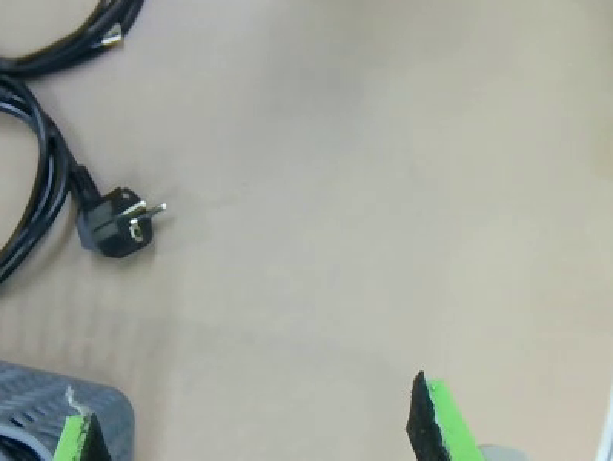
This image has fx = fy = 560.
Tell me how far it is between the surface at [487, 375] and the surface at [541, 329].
Approx. 4.4 cm
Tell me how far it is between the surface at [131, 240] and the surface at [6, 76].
Approx. 14.7 cm
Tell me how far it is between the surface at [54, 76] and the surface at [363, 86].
Approx. 19.9 cm
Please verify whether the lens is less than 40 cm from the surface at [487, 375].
Yes
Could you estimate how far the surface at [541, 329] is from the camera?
Approx. 31.8 cm
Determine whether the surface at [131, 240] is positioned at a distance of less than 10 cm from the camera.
No
